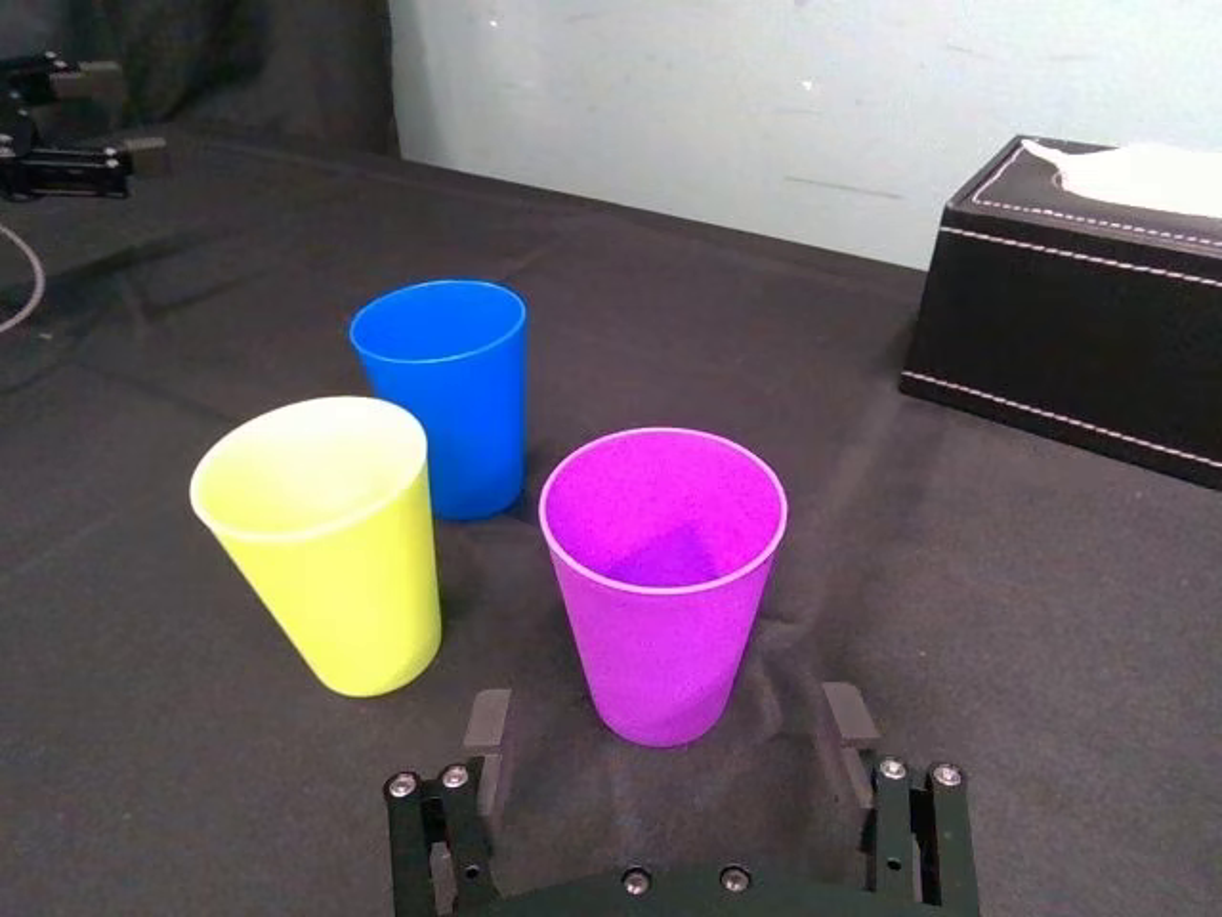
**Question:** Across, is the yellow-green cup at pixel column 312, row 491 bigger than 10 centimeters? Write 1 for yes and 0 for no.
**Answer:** 0

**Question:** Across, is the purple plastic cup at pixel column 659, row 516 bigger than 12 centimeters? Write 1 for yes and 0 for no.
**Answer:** 0

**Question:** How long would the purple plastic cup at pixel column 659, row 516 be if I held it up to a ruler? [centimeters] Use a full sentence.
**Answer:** The maximum extent of the purple plastic cup at pixel column 659, row 516 is roughly 9 centimeters.

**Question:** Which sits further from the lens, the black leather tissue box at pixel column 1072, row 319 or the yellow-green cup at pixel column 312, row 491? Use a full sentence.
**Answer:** Of the yellow-green cup at pixel column 312, row 491 and the black leather tissue box at pixel column 1072, row 319, the one sitting further away is the black leather tissue box.

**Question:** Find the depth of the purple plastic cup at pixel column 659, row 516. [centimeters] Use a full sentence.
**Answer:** Seen from the camera, the purple plastic cup at pixel column 659, row 516 lies at a depth of 23 centimeters.

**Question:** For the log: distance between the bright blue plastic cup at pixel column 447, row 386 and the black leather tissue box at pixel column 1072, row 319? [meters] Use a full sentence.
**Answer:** The distance of the bright blue plastic cup at pixel column 447, row 386 from the black leather tissue box at pixel column 1072, row 319 is about 0.26 meters.

